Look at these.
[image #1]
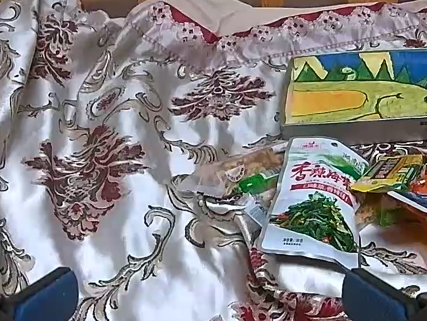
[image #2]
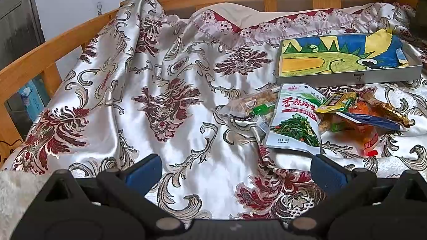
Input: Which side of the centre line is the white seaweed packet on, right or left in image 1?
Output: right
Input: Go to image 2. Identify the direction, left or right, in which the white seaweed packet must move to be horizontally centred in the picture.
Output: left
